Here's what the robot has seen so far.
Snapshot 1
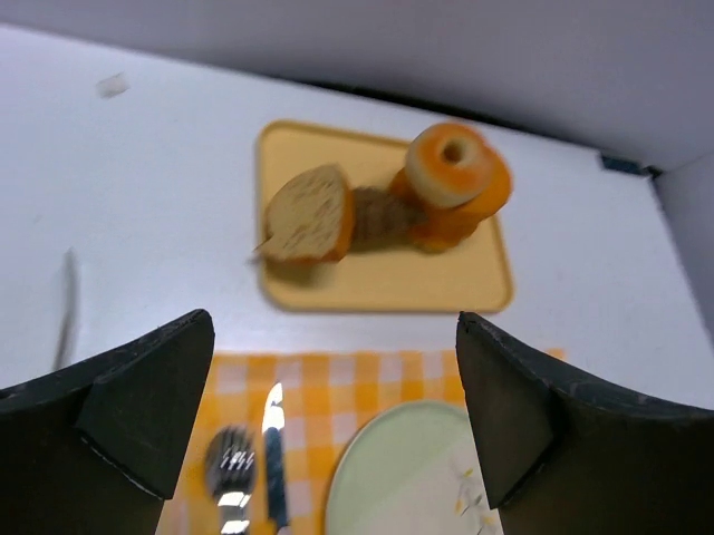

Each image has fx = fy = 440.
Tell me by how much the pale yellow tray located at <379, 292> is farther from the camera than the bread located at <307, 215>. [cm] 6.3 centimetres
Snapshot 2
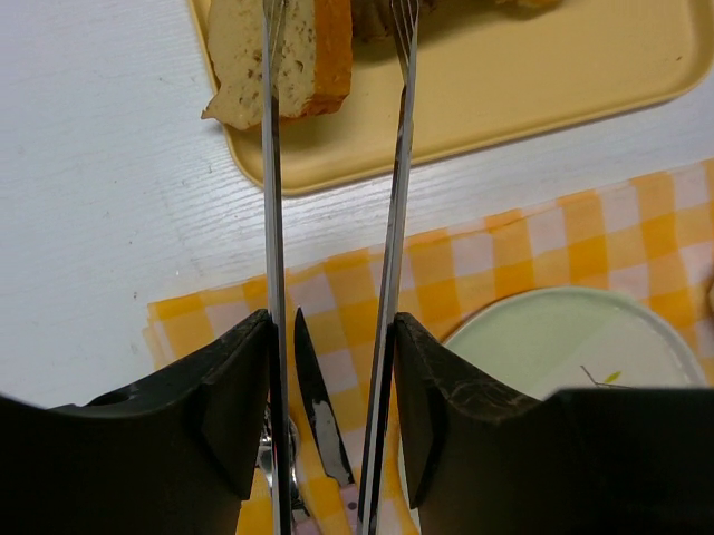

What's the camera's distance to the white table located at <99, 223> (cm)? 26.4 centimetres
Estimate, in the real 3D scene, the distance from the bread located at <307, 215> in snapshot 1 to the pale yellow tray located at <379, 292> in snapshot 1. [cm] 12.2 centimetres
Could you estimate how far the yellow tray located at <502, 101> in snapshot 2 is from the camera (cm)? 27.3 centimetres
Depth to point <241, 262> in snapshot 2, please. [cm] 27.2 centimetres
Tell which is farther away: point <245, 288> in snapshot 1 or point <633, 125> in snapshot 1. point <633, 125> in snapshot 1
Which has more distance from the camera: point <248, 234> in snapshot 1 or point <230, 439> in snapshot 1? point <248, 234> in snapshot 1
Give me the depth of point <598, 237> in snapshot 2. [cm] 27.5 centimetres
